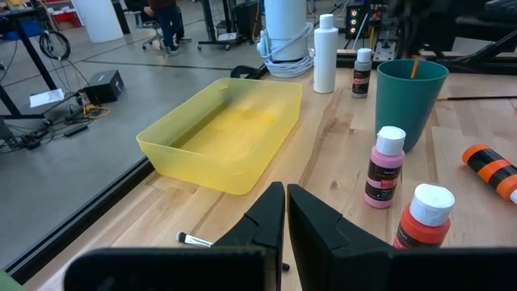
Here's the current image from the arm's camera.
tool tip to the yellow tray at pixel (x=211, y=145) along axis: 13.6 inches.
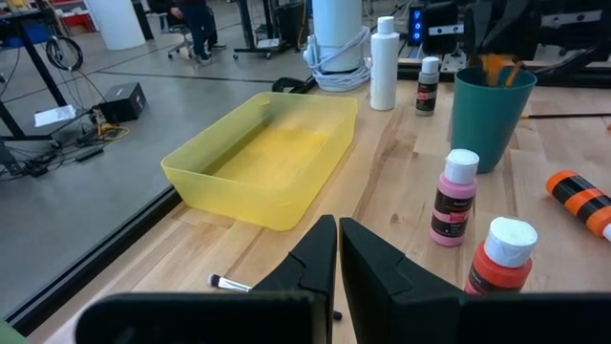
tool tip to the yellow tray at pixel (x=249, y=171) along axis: 13.6 inches.
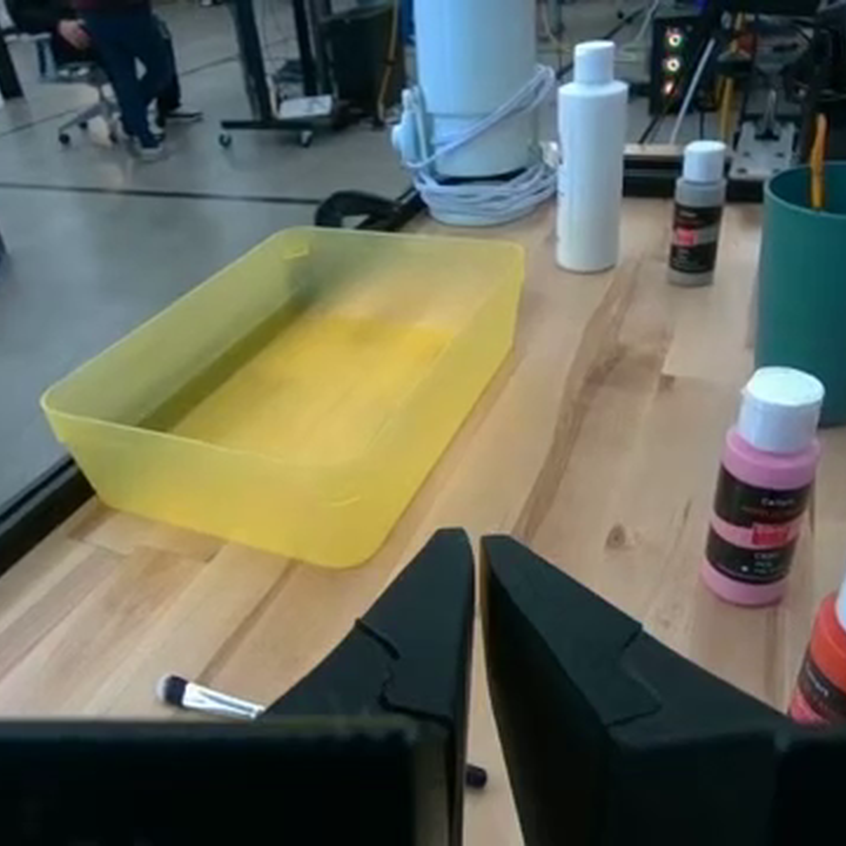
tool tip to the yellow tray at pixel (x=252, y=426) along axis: 13.4 inches.
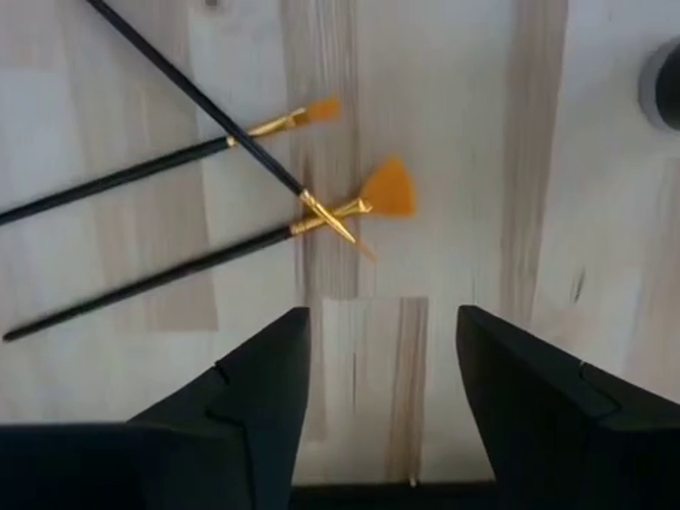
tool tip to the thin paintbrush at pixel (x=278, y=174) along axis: 2.9 inches.
